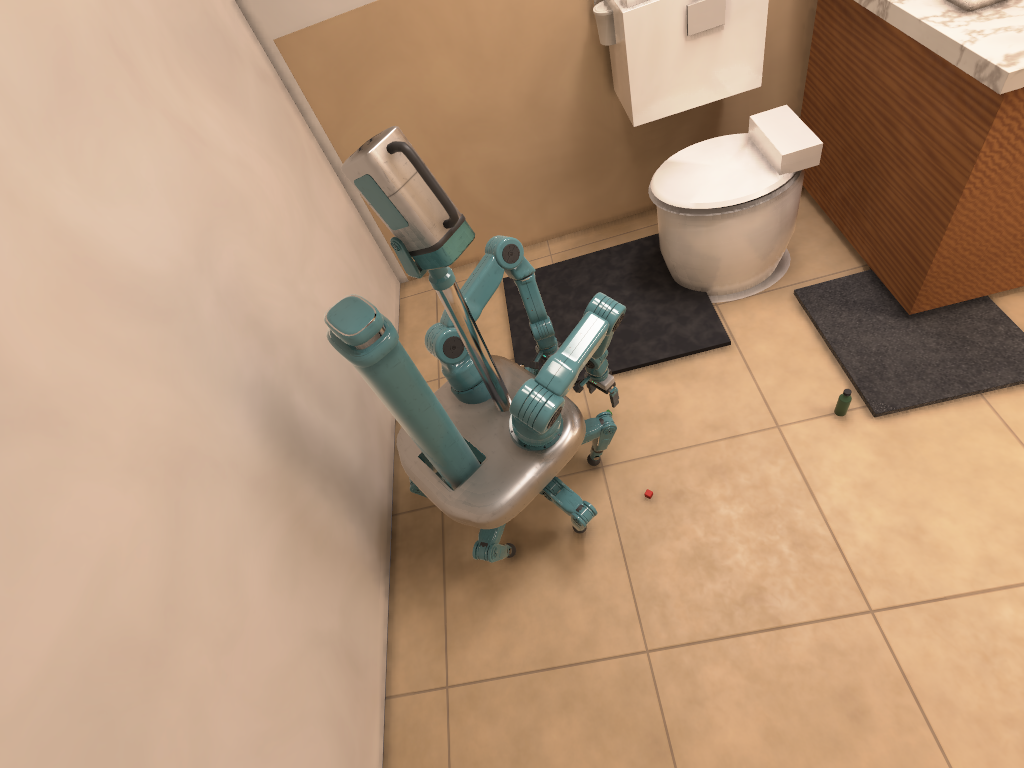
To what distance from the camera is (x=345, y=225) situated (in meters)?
2.293

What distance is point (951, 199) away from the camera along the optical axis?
1.536m

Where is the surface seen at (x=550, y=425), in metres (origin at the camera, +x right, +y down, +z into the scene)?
(0.099, 0.106, 1.381)

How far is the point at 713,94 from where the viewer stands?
192.6 centimetres

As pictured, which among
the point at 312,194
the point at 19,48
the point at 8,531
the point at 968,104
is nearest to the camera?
the point at 8,531

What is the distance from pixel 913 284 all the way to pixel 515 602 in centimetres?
168.1

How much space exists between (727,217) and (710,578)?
3.924 ft

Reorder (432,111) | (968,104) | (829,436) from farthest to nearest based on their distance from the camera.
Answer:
(432,111)
(829,436)
(968,104)

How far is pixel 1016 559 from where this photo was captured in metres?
1.416

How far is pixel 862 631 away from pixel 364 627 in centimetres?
138.1

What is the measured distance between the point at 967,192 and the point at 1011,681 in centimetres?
125.6

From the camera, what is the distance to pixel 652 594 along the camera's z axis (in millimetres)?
1605

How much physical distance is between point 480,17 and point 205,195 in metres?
1.205

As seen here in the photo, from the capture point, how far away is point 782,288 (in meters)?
2.147

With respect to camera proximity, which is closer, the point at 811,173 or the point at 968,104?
the point at 968,104

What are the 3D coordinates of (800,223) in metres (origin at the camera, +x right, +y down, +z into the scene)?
(1.246, -0.693, 2.327)

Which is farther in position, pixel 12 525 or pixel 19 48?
pixel 19 48

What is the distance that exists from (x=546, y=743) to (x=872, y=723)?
80.6cm

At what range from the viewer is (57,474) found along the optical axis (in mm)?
845

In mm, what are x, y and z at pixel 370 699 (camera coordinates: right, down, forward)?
(-408, 910, 1554)

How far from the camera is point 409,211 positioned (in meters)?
1.001

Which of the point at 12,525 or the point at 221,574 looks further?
the point at 221,574

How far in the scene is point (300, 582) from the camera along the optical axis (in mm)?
1375
